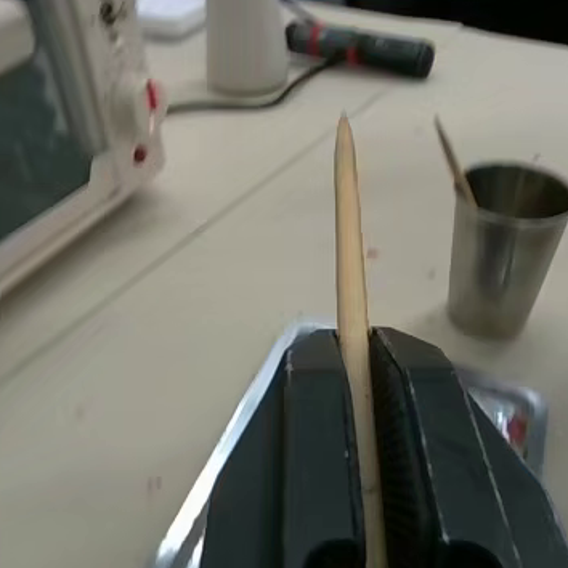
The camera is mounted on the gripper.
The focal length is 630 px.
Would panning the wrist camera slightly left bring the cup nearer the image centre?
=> no
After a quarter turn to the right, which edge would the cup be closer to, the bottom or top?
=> bottom
